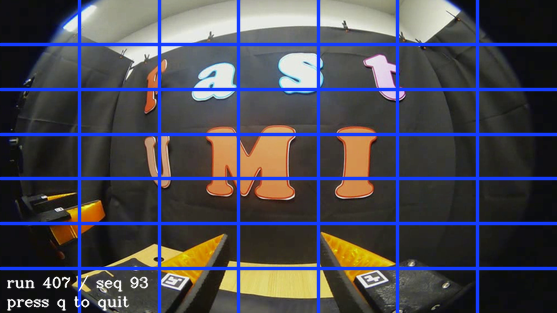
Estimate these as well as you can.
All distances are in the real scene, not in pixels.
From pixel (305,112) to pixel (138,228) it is 110 cm.
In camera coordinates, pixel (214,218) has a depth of 67 cm.
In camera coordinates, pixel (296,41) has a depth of 70 cm.
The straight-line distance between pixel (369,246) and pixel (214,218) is 72 cm.
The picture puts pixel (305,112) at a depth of 68 cm.
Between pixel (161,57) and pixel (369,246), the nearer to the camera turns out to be pixel (369,246).
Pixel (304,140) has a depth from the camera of 66 cm.
